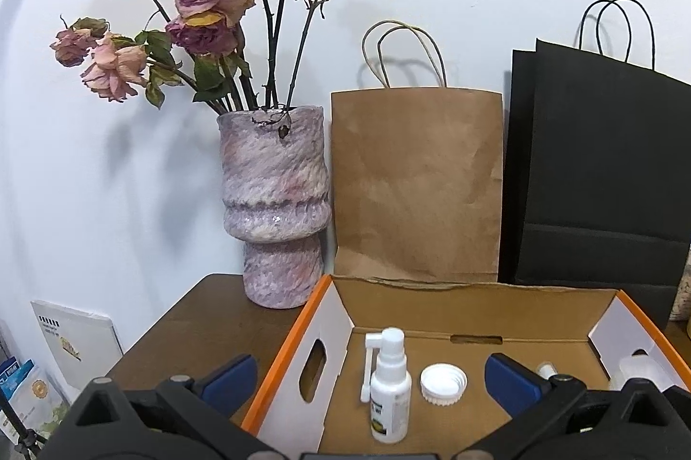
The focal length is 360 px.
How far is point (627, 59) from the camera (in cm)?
32.4
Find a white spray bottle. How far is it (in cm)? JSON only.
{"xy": [391, 397], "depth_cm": 23.3}
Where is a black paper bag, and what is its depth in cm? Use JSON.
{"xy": [604, 174], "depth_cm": 32.4}
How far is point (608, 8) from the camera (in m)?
0.318
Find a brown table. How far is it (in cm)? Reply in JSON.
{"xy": [182, 327], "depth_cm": 39.6}
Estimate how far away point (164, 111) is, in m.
0.465
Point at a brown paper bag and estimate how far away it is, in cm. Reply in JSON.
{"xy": [415, 188], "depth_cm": 40.5}
